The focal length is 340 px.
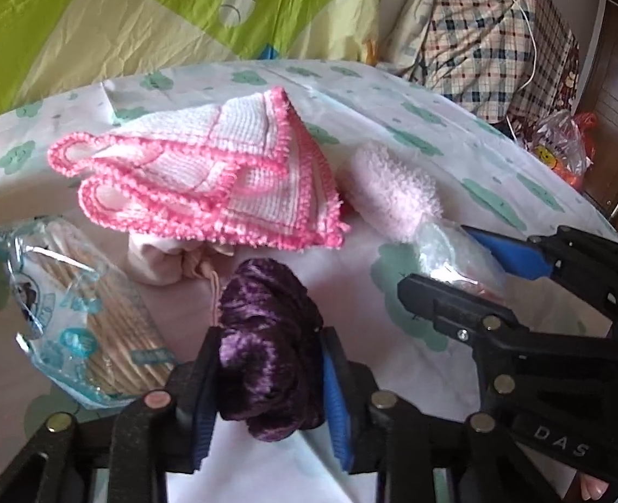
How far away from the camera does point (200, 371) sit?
0.276 ft

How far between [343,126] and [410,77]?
0.444 metres

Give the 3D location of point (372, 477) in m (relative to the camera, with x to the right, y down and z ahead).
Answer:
(0.026, 0.084, 0.103)

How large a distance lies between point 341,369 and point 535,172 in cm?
41.7

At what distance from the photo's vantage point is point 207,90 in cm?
35.1

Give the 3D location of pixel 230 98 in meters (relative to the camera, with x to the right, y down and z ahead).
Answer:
(-0.085, -0.172, 0.337)

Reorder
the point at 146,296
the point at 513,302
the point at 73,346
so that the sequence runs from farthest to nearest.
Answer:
the point at 513,302 > the point at 146,296 > the point at 73,346

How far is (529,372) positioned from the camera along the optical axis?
0.092 meters

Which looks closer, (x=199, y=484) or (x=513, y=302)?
(x=199, y=484)

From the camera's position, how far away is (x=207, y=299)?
0.148 metres

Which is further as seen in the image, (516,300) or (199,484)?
(516,300)

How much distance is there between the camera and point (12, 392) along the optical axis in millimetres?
90

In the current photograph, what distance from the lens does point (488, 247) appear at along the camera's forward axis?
0.157 m

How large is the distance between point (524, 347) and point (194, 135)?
0.471ft

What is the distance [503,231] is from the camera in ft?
0.771

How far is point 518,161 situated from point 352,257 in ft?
1.098

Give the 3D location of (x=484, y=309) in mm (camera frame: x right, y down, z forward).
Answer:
(67, 21, 112)

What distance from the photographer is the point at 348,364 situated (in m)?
0.095

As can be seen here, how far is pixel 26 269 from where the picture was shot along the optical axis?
0.303 feet

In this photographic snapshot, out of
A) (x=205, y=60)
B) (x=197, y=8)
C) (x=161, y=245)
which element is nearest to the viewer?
(x=161, y=245)

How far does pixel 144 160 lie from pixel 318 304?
101mm

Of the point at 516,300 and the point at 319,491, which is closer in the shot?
the point at 319,491

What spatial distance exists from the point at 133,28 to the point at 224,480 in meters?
0.493
